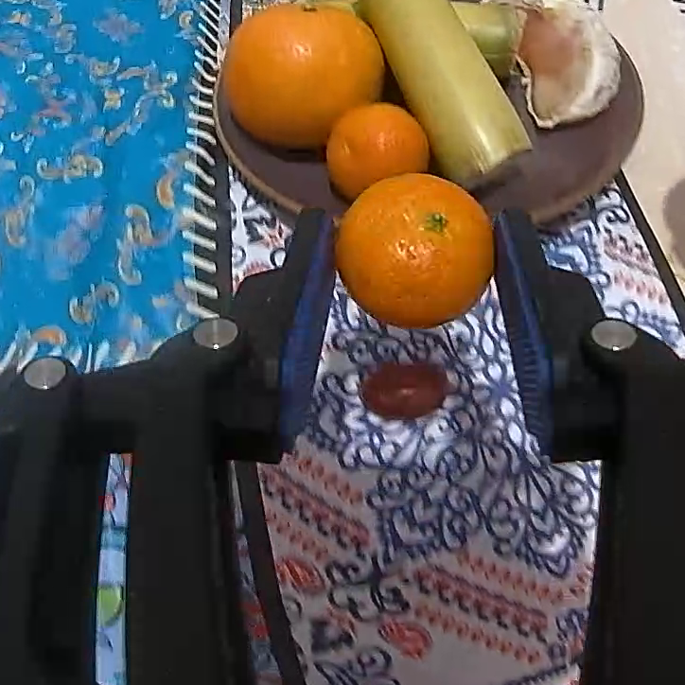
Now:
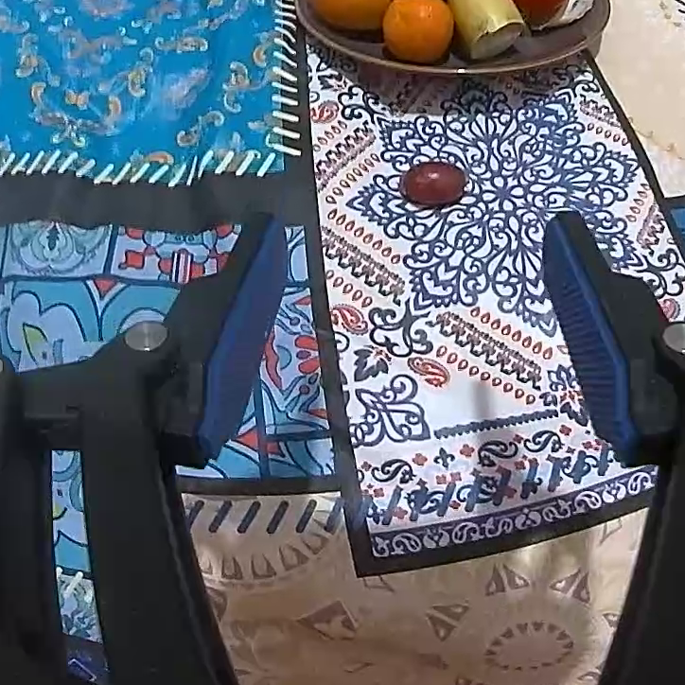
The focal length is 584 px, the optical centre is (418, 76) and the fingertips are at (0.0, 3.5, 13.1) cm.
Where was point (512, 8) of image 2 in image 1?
[511, 119]
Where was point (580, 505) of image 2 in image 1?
out of view
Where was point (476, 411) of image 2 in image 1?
[467, 681]
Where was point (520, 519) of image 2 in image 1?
out of view
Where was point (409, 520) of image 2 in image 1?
out of view
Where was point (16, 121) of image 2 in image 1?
out of view
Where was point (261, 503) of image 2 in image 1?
out of view
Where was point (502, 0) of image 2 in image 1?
[497, 106]
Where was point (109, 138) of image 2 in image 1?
out of view
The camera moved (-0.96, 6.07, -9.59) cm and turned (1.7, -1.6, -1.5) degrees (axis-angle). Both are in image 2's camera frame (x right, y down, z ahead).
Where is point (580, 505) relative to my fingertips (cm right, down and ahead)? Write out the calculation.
Match in image 1: out of view, so can't triangulate
Depth ≈ 16.3 cm
Right of the camera ≈ 5.9 cm
Down from the camera ≈ 15.6 cm
From the fingertips = (right, down, depth) − fingertips = (5.9, 15.6, 16.3) − (0.0, 3.5, 13.1) = (5.9, 12.1, 3.2) cm
Between the fingers? no
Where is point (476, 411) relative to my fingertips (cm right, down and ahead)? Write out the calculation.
Match in image 1: (467, 681)
Lens distortion: too large to triangulate
Depth ≈ 19.3 cm
Right of the camera ≈ 2.2 cm
Down from the camera ≈ 12.6 cm
From the fingertips = (right, down, depth) − fingertips = (2.2, 12.6, 19.3) − (0.0, 3.5, 13.1) = (2.2, 9.1, 6.2) cm
Between the fingers? no
